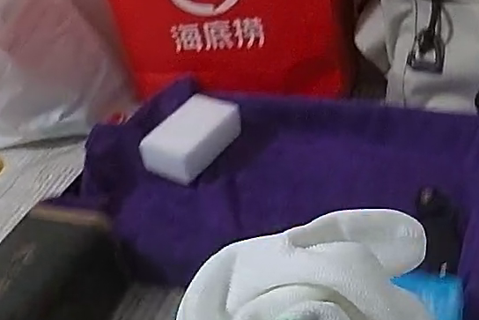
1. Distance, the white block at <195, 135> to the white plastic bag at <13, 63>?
Around 21.3 centimeters.
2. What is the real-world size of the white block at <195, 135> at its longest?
Around 9.0 centimeters.
